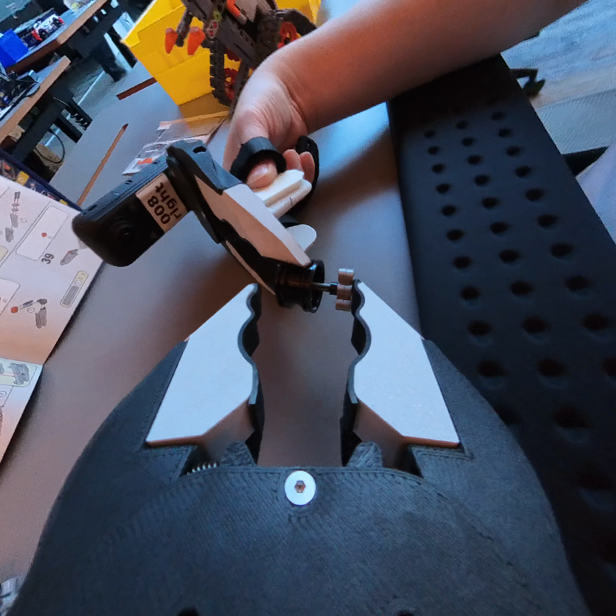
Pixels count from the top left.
Estimate depth: the surface at <527, 310>.

Roughly 13.3 centimeters from the viewpoint.

Which would the camera see as farther away: the surface at <252, 269> or the surface at <260, 403>?

The surface at <252, 269> is further.

In this image, which is closer: the surface at <236, 412> or the surface at <283, 251>?

It's the surface at <236, 412>.

Depth estimate for the surface at <65, 463>, please.

It's roughly 21.4 centimeters from the lens.

Report the depth value at the surface at <212, 232>.

The surface at <212, 232> sits about 21.8 centimeters away.

Distance between the surface at <236, 412> and the surface at <527, 310> please

Around 14.9 centimeters.

